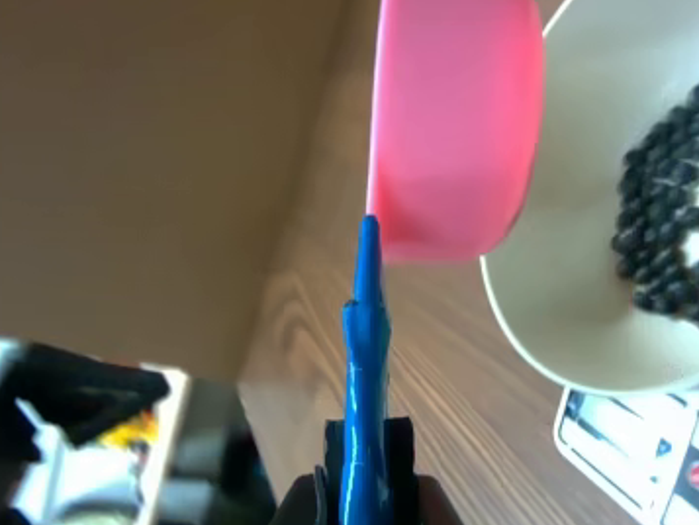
Depth reading at point column 186, row 322?
Answer: approximately 101.7 cm
What depth does the camera see point column 615, row 367 at?
Answer: approximately 22.5 cm
What distance separates point column 570, row 49 from the camera?
Answer: approximately 26.4 cm
How far is point column 226, row 226 from point column 570, row 49?
Answer: approximately 76.8 cm
What's the distance to point column 316, row 490 from the camera position?
Answer: approximately 8.4 cm
